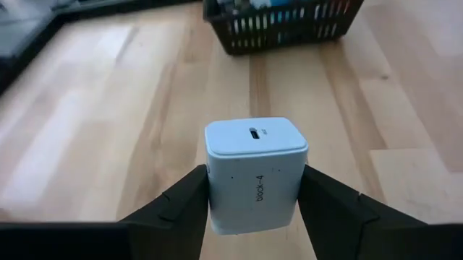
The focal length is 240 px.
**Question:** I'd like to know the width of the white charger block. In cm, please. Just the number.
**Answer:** 3.6

